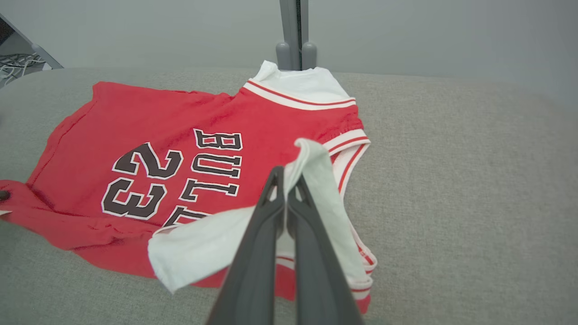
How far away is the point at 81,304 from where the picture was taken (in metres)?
0.197

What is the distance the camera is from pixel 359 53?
551 mm

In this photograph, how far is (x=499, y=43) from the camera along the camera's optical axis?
0.450 meters

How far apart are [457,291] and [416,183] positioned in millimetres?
98

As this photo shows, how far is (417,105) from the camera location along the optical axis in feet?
0.921

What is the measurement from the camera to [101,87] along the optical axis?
0.343 metres

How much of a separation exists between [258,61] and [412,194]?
21.90 inches

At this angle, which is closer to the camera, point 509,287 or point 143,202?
point 509,287

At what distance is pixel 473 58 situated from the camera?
0.491 m

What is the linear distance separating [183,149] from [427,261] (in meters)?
0.281

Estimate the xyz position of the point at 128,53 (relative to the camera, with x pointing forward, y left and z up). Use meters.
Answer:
(0.709, 0.523, 0.351)

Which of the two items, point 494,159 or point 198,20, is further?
point 198,20

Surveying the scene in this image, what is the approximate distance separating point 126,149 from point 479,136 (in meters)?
0.430

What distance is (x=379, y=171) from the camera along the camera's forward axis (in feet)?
0.765

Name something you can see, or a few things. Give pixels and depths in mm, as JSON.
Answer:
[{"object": "grey post", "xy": [293, 28], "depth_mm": 532}, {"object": "plain grey wall", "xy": [406, 36], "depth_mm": 488}]

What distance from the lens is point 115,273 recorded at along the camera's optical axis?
206 mm

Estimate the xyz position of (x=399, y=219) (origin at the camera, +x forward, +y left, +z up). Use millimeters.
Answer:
(207, -106, -57)

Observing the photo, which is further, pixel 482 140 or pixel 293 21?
pixel 293 21
